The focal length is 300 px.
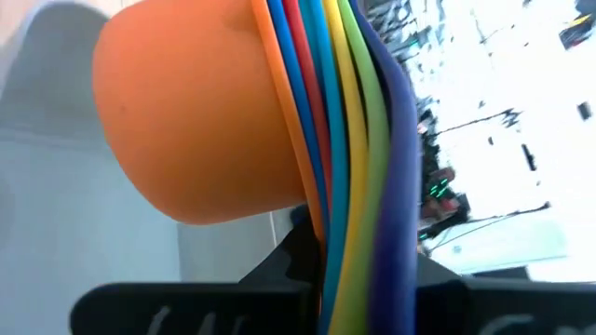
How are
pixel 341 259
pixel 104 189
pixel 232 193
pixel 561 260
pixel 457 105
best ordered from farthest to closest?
1. pixel 457 105
2. pixel 561 260
3. pixel 104 189
4. pixel 232 193
5. pixel 341 259

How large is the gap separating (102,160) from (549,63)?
127.74 inches

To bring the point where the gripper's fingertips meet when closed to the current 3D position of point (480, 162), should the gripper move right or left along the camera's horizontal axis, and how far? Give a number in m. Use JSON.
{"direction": "right", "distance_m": 1.498}

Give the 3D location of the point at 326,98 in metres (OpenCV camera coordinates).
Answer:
(0.006, -0.017, 0.069)

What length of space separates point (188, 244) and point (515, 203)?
2760 mm

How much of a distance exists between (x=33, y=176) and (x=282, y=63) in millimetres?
154

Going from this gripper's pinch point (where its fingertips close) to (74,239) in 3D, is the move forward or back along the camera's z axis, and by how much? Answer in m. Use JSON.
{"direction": "forward", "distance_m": 0.049}

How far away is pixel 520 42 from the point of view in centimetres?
256.4

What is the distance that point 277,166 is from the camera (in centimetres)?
7.7

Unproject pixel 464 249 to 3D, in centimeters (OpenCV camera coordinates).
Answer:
(132.3, 63.9, 239.1)

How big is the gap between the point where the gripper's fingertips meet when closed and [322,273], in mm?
44

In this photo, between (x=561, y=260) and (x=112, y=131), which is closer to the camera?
(x=112, y=131)

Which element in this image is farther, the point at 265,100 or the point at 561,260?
the point at 561,260

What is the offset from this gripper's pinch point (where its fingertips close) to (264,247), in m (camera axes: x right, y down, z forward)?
(-0.033, 0.032, 0.087)

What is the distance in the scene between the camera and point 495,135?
248.6 centimetres

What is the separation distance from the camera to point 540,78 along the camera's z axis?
96.06 inches

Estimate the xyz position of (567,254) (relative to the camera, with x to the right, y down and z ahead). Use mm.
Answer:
(1932, 607, 2141)

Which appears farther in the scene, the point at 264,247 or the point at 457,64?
the point at 457,64

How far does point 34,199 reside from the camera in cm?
14.7

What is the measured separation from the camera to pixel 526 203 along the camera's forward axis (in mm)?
2299

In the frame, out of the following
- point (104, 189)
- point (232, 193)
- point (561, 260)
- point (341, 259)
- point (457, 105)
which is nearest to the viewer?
point (341, 259)

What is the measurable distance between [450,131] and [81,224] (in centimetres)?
289.2

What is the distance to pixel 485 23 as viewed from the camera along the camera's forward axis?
2.719 m

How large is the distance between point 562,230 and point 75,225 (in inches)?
114.37

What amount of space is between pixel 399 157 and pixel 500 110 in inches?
118.70

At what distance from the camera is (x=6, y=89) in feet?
0.436

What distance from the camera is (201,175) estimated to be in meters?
0.078
